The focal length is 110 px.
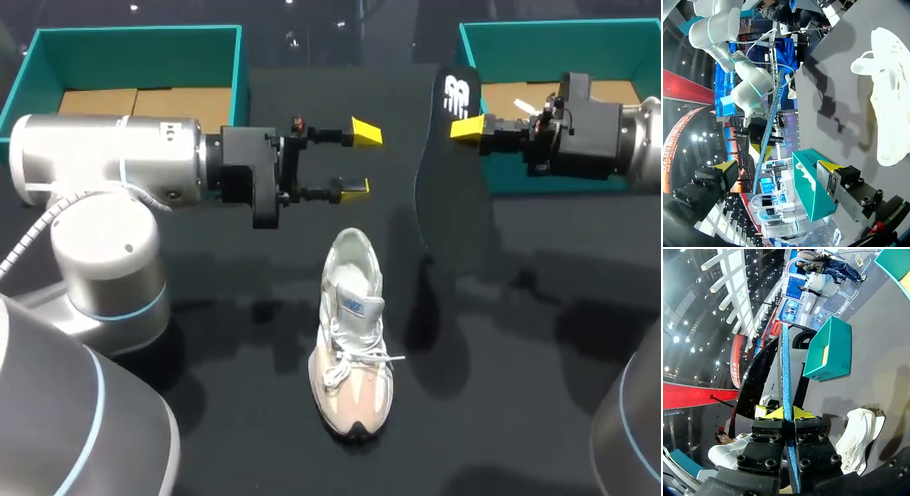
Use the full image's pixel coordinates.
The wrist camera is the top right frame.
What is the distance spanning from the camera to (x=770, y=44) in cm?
202.8

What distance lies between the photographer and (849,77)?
307mm

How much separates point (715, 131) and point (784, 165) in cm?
460.4

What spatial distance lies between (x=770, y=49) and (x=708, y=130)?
5181 mm

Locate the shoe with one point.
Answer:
(894, 98)

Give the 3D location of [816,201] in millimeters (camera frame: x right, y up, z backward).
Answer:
(129, -326, -358)

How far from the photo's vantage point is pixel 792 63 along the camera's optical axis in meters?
2.260

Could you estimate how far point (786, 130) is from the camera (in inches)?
208.82

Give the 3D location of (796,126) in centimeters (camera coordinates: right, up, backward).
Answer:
(41.2, -11.6, -447.8)

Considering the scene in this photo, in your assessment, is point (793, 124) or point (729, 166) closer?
point (729, 166)

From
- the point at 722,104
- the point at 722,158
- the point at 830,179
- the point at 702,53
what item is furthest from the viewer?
the point at 722,158

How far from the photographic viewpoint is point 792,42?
213.6 centimetres

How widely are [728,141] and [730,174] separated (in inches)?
256.56

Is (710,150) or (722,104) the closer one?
(722,104)

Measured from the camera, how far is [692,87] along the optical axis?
303.5 centimetres

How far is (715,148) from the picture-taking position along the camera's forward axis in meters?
5.315

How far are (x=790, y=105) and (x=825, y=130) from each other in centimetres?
179.8

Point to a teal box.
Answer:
(809, 185)

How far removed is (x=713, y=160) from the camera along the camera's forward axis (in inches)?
196.60
